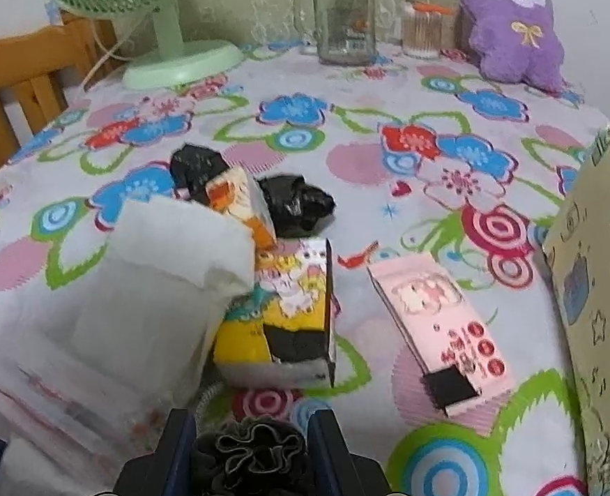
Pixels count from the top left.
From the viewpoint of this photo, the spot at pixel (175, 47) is 52.4 centimeters away.
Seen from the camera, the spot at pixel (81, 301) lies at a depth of 22.6 centimeters.
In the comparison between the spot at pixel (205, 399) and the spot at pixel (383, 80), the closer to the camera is the spot at pixel (205, 399).
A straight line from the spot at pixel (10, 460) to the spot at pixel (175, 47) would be 53.7 centimeters long.
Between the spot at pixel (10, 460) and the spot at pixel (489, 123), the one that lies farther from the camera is the spot at pixel (489, 123).
